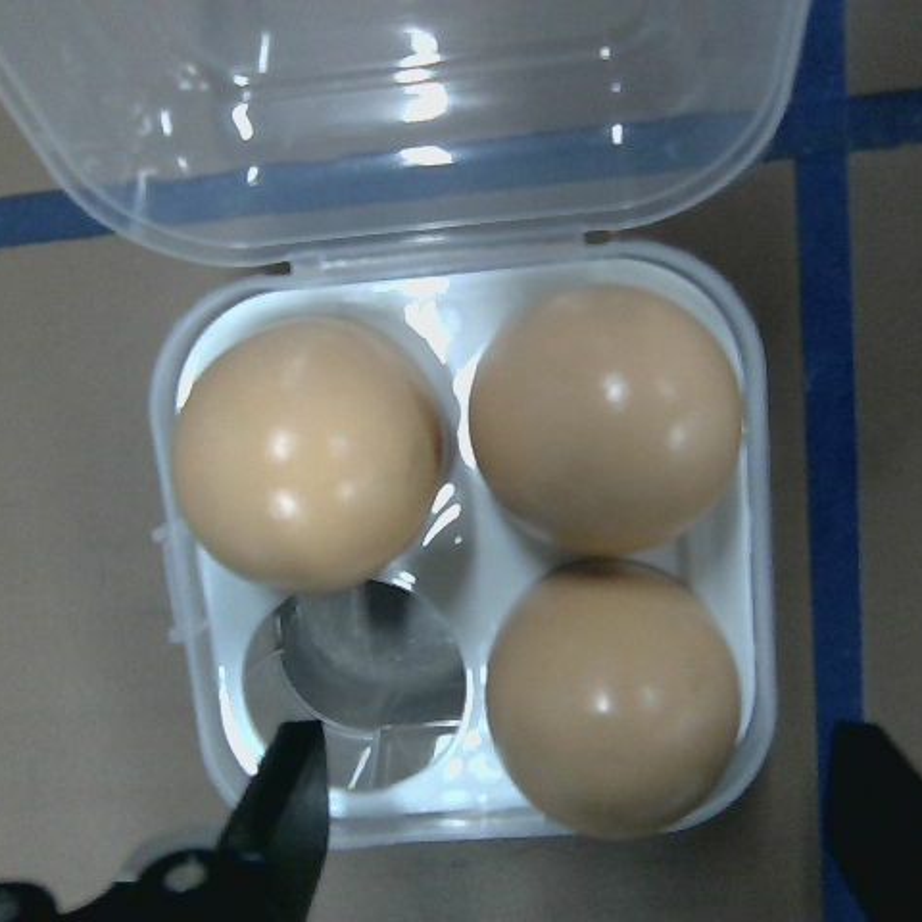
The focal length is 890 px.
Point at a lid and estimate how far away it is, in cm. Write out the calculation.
Position in the image: (383, 116)
Edge pixels: (24, 133), (773, 133)
Span in the image = 773 - 24 = 749 px
Real span: about 14.7 cm
Distance = focal length * real span / span in the image = 890 * 14.7 / 749 = 17.5 cm
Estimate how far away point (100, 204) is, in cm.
17.9
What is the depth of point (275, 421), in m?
0.125
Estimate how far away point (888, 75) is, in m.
0.167
